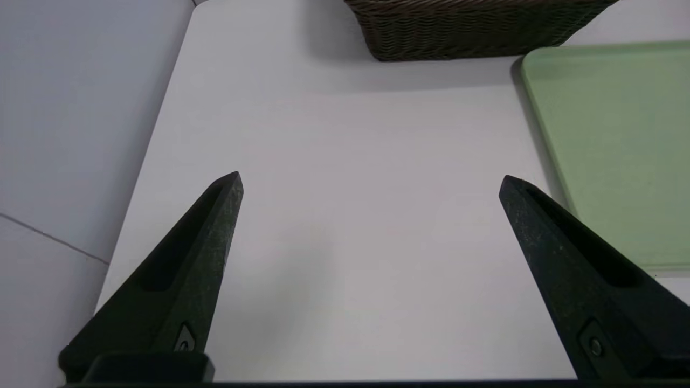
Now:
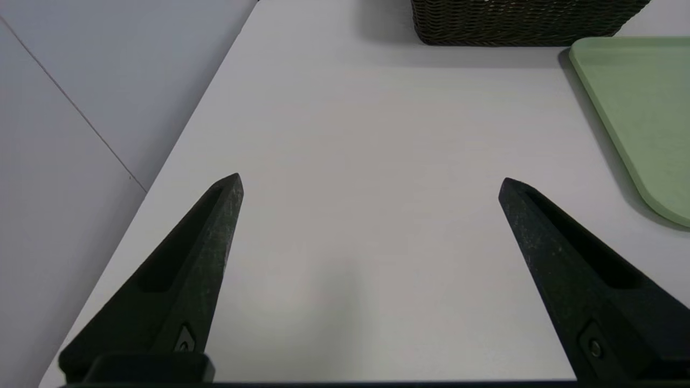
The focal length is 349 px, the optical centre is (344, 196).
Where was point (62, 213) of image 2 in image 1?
[20, 320]
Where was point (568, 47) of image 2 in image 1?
[521, 58]
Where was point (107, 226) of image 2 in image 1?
[71, 310]
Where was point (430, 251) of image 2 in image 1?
[388, 312]
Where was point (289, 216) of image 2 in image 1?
[253, 285]
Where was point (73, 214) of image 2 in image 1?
[32, 316]
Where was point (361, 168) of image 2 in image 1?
[319, 222]
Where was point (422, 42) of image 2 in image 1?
[375, 58]
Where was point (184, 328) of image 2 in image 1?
on the gripper
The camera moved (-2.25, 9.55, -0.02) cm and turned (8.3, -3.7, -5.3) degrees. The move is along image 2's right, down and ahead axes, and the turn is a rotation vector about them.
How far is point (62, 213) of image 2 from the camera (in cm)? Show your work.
Match in image 1: (20, 320)
Lens distortion: small
With the camera's turn undone = (20, 320) rotated by (-8.3, 3.7, 5.3) degrees = (31, 341)
Parallax in y = 341 - 213 = 128 px
Pixels from centre = 341 - 196 = 145 px
Depth = (focal length · move down - pixels from centre · move ahead) / parallax = (349 · 9.55 - 145 · (-0.02)) / 128 = (3332.95 - (-2.9)) / 128 = 3335.85 / 128 = 26.1 cm
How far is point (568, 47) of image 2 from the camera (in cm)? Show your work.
Match in image 1: (521, 58)
Lens distortion: small
With the camera's turn undone = (521, 58) rotated by (-8.3, 3.7, 5.3) degrees = (552, 127)
Parallax in y = 127 - 47 = 80 px
Pixels from centre = 127 - 196 = -69 px
Depth = (focal length · move down - pixels from centre · move ahead) / parallax = (349 · 9.55 - (-69) · (-0.02)) / 80 = (3332.95 - 1.38) / 80 = 3331.57 / 80 = 41.6 cm
